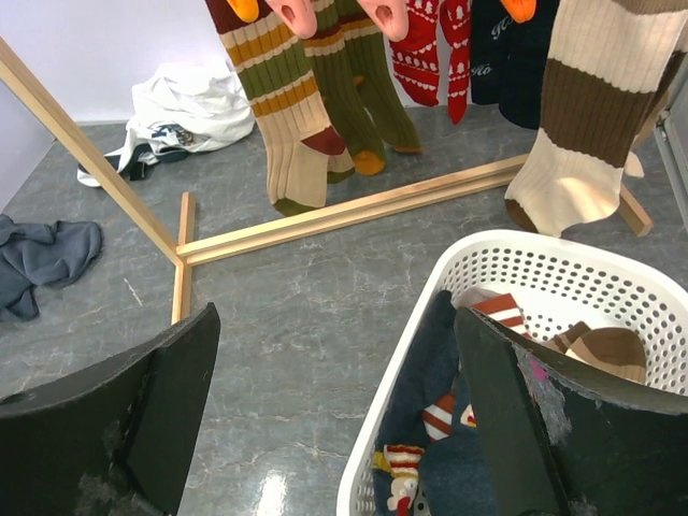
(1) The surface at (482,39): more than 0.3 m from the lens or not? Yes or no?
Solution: Yes
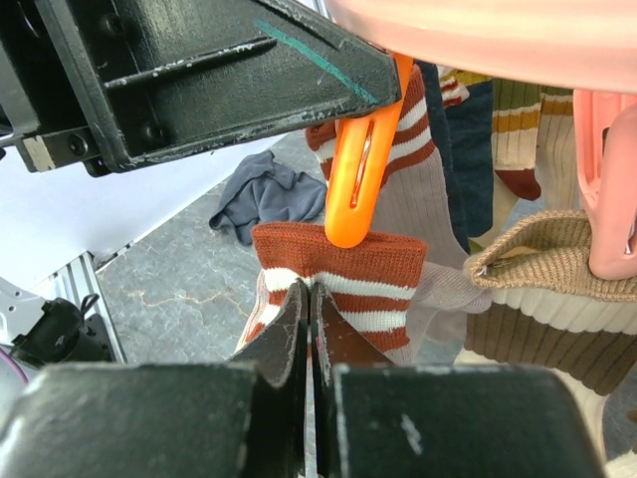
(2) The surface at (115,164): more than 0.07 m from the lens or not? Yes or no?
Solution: Yes
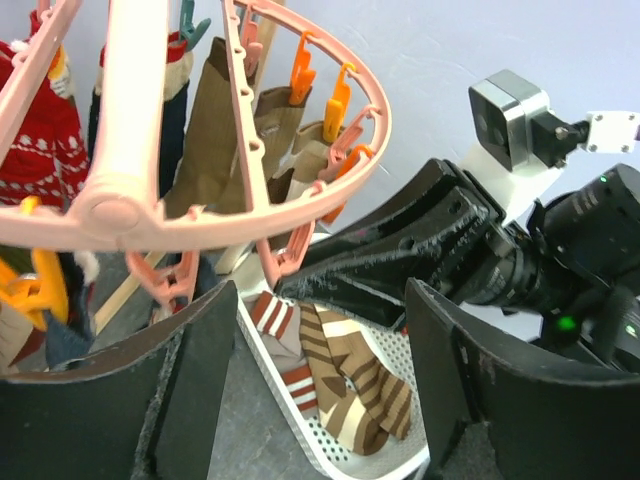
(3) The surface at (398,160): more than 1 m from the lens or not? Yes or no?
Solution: No
